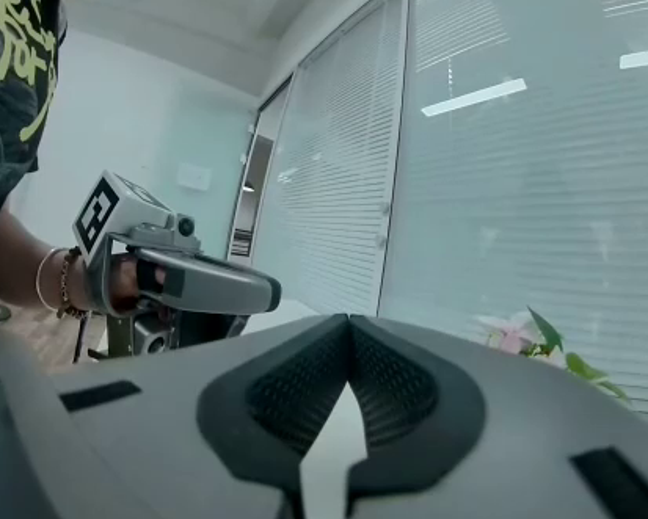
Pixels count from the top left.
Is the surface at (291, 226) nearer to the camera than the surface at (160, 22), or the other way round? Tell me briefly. Pretty sure it's the surface at (291, 226).
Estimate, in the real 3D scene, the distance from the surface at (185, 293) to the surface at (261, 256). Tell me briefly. Approximately 128.9 cm.
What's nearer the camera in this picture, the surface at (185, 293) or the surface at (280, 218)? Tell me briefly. Looks like the surface at (185, 293).
